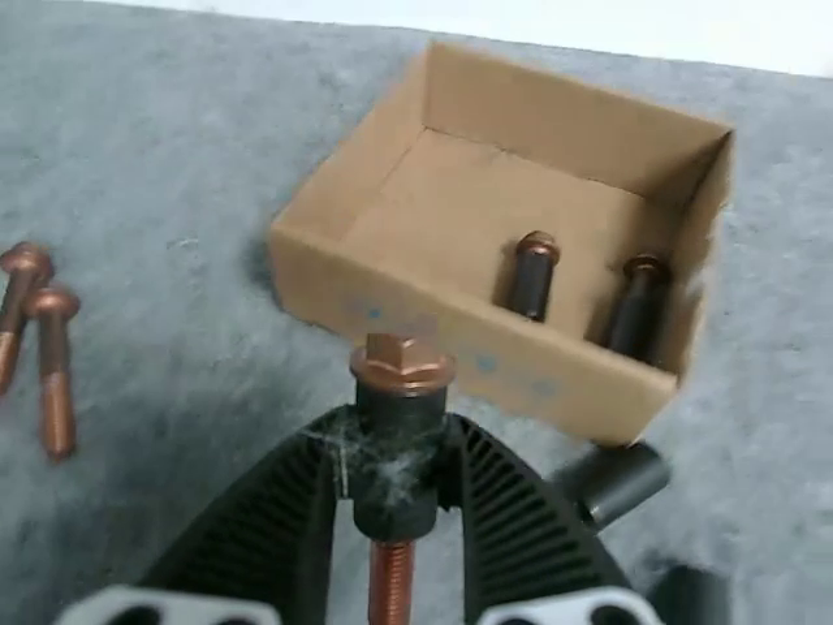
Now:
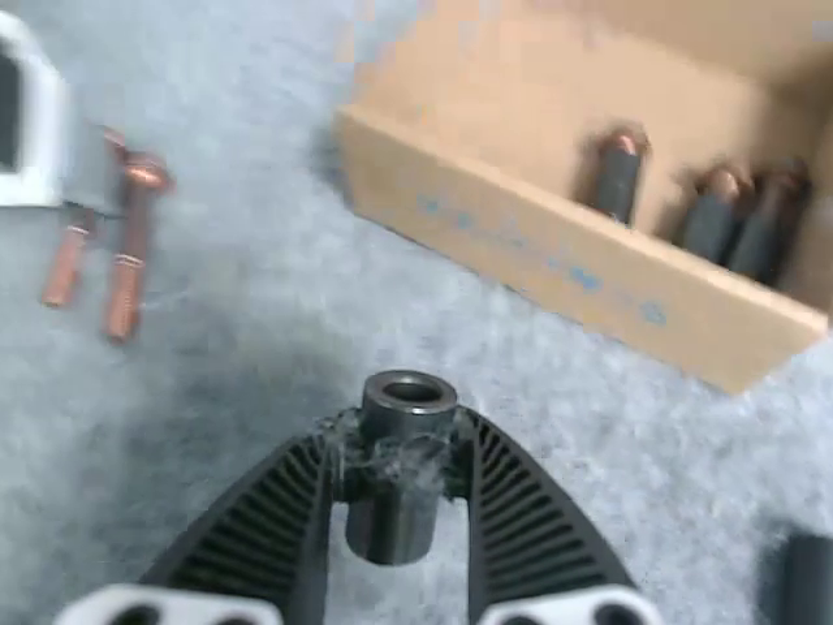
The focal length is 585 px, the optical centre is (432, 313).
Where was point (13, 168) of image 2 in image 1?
out of view
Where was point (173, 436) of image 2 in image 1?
[104, 524]
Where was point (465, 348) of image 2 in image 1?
hidden
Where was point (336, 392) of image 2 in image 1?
hidden
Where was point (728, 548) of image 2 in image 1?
hidden
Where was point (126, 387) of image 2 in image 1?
[60, 480]
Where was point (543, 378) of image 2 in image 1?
hidden
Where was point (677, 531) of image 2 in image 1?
hidden
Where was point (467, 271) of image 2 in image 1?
hidden
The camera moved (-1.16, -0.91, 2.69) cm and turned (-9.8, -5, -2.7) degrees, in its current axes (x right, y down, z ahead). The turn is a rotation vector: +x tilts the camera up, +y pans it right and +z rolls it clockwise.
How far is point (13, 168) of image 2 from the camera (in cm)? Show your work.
Match in image 1: out of view, so can't triangulate
Depth ~ 17.1 cm
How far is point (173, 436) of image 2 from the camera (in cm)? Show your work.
Match in image 1: (104, 524)
Lens distortion: small
Corrected for the turn = (104, 524) rotated by (9.8, 5, 2.7) degrees = (174, 397)
Shift in y = 397 - 436 = -39 px
Pixels from centre = 397 - 313 = 84 px
Depth = (focal length * move down - pixels from centre * move ahead) / shift = (585 * (-0.91) - 84 * 2.69) / (-39) = (-532.35 - 225.96) / (-39) = -758.31 / (-39) = 19.4 cm
